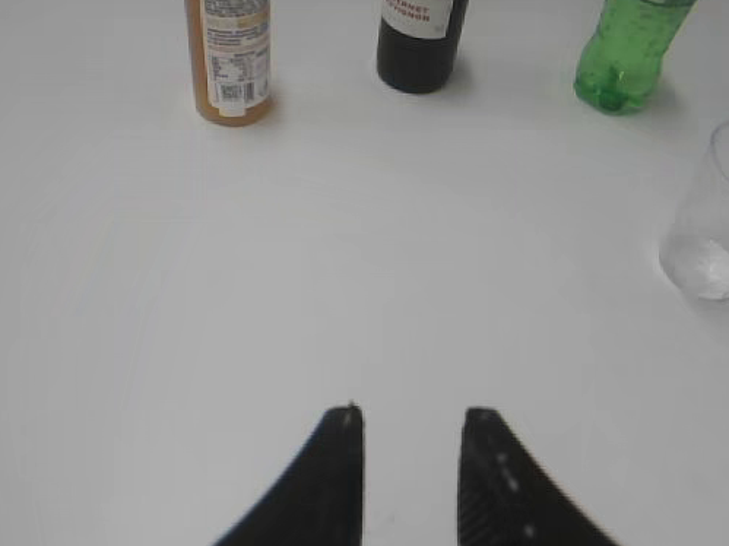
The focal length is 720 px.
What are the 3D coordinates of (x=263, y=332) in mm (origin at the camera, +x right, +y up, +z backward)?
(-53, -31, -379)

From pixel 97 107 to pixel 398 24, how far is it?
206 millimetres

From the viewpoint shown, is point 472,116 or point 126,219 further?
point 472,116

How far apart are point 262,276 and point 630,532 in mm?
227

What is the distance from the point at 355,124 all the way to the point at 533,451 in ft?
0.837

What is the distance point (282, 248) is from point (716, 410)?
253mm

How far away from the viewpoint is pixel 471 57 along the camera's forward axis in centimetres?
56.5

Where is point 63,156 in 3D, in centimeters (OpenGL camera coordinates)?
(-18.1, 7.0, -44.5)

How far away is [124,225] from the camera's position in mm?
415

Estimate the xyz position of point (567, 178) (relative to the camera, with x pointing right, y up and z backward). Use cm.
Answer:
(13.8, 6.4, -48.3)

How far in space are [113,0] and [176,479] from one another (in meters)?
0.391

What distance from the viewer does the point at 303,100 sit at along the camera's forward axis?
19.93 inches

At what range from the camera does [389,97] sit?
1.706 ft

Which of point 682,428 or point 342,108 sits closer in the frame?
point 682,428

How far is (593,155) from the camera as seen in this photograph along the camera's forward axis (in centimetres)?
50.3

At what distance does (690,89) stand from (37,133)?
48.2 cm

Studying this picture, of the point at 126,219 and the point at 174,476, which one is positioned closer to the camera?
the point at 174,476

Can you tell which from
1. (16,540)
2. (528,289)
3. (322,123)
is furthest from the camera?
(322,123)

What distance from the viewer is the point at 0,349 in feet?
1.174

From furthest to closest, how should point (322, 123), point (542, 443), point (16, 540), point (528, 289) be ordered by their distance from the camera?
point (322, 123) > point (528, 289) > point (542, 443) > point (16, 540)

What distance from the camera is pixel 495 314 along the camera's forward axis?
1.319 feet

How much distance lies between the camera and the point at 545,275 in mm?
425

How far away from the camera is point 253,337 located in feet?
1.234
